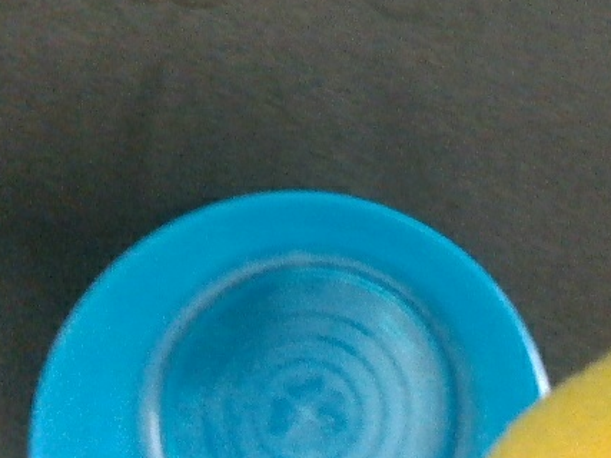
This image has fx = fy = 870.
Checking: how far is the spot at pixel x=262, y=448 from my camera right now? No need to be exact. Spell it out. Ten inches.
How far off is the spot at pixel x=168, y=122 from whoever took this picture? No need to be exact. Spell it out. Ten inches.
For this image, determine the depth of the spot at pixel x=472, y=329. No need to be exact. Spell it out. Nine inches.
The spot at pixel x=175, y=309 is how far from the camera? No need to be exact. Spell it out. Nine inches.
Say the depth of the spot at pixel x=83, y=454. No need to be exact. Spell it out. Nine inches.
